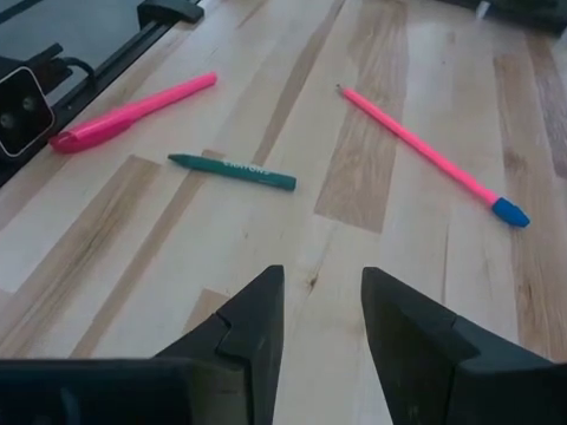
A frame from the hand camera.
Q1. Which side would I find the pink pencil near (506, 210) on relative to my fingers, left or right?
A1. right

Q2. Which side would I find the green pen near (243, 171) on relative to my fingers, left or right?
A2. left

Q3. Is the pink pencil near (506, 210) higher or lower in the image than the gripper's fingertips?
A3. higher

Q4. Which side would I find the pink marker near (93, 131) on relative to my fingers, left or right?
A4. left

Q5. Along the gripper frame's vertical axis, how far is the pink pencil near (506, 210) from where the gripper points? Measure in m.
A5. 0.036 m down

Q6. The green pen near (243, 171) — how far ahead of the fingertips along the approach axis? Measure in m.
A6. 0.159 m

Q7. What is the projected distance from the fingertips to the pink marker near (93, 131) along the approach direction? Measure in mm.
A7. 167 mm

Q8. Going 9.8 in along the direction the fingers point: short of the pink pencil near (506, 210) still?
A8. nope

